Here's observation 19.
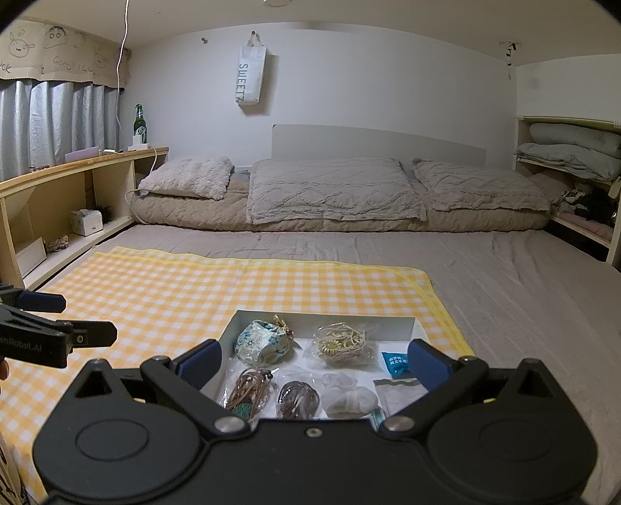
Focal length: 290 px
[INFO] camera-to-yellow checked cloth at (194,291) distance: 63.9 cm
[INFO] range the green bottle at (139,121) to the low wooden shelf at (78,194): 52.0 cm
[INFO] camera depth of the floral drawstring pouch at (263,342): 42.2 cm
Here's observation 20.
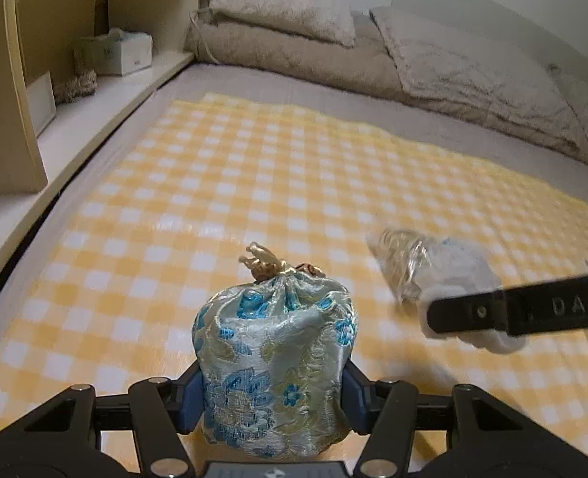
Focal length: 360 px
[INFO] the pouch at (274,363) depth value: 11.4 cm
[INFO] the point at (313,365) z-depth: 11.8 cm
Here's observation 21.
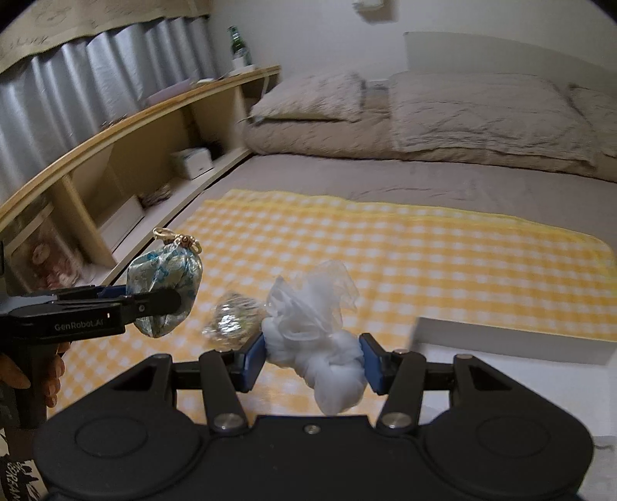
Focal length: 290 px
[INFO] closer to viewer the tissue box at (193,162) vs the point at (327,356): the point at (327,356)
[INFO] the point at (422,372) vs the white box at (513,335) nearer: the point at (422,372)
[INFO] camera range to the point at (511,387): 6.1 cm
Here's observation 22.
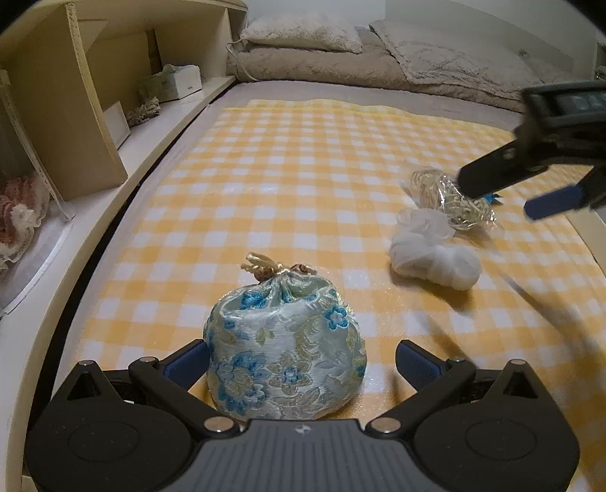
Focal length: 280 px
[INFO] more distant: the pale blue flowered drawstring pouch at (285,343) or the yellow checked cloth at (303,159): the yellow checked cloth
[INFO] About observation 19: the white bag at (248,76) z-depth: 107.1 cm
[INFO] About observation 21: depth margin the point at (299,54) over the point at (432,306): 60.1 cm
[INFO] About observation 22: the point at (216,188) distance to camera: 28.9 cm
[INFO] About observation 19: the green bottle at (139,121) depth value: 113.8 cm
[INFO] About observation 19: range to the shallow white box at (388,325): 48.3 cm
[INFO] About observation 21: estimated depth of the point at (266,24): 91.2 cm
